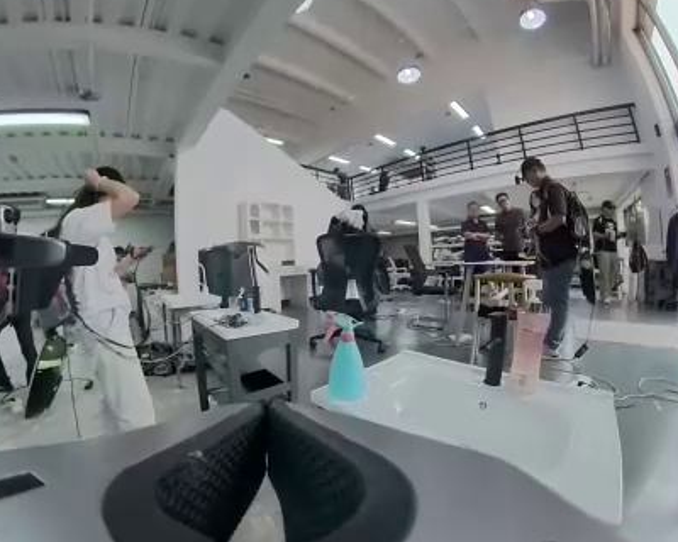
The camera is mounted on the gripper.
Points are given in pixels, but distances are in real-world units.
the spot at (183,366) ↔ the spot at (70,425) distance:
1.3 meters.
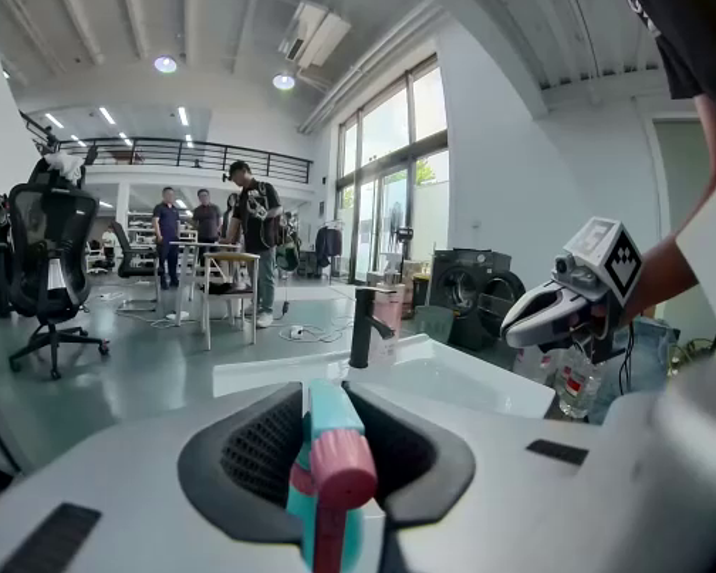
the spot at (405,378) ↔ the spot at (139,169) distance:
7.0 meters.
